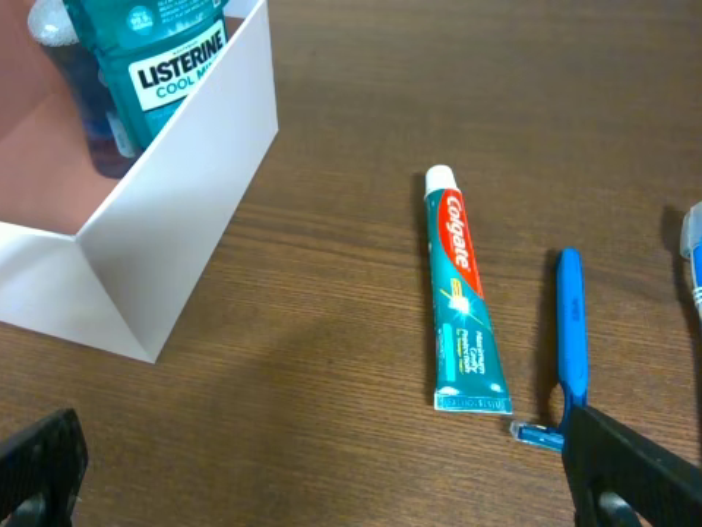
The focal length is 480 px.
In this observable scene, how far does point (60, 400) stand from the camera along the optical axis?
20.8 cm

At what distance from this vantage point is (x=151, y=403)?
0.210 m

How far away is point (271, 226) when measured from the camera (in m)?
0.279

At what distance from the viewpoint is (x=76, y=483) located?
8.9 centimetres

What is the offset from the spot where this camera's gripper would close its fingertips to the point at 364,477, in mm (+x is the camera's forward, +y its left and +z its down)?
(102, -14, 54)

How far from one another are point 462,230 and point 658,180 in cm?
15.4

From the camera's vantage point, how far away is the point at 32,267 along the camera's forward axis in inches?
6.69

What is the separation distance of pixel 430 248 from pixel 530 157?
122 mm

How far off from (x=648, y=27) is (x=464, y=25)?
0.541ft

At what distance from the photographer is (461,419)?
0.214 meters

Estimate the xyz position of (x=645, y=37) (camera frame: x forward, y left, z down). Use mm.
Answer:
(436, -258, -199)

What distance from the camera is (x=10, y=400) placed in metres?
0.206

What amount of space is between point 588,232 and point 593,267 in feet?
0.088

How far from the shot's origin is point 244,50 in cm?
24.6

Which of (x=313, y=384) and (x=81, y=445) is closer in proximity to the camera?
(x=81, y=445)

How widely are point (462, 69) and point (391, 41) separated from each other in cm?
7.1

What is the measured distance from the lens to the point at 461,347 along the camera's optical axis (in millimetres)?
223

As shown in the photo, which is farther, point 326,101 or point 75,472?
point 326,101

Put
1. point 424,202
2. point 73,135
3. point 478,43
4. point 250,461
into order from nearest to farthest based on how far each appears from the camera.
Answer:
point 250,461
point 424,202
point 73,135
point 478,43

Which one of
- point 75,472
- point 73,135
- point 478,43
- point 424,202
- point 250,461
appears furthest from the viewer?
point 478,43

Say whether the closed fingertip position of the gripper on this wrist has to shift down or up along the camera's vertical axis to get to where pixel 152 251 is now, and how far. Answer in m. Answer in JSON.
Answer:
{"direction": "up", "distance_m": 0.040}

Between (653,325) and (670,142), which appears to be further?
(670,142)

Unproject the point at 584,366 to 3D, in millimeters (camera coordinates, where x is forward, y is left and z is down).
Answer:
(216, -102, 45)

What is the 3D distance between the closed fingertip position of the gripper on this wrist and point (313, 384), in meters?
0.128

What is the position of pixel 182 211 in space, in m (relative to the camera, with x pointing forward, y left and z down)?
(0.213, 0.078, -0.024)

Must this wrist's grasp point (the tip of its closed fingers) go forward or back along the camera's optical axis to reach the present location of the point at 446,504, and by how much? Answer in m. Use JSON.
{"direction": "forward", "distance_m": 0.098}

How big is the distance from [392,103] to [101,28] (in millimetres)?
221
